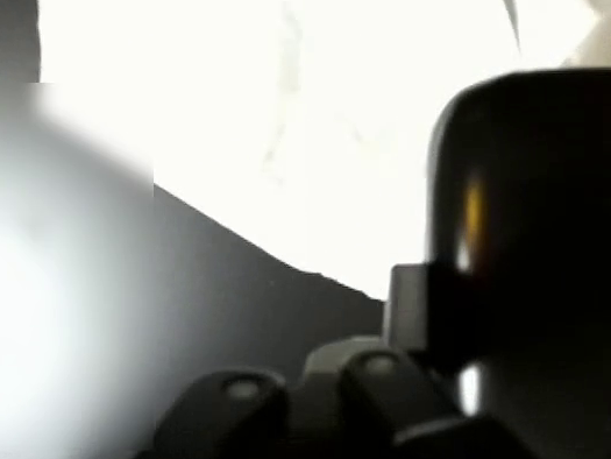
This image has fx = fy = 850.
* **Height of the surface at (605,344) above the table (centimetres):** 9.9
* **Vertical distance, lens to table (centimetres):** 24.1
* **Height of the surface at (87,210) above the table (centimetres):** 0.0
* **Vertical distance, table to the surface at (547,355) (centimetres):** 9.8
